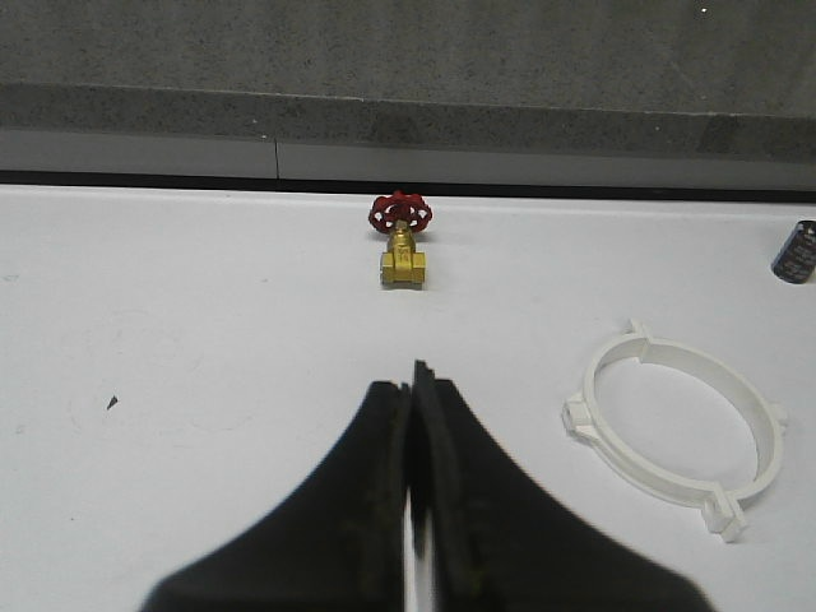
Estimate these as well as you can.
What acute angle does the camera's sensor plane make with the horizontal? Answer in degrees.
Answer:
Approx. 45°.
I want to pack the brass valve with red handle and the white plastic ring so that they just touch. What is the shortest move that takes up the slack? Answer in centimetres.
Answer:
Approx. 13.6 centimetres.
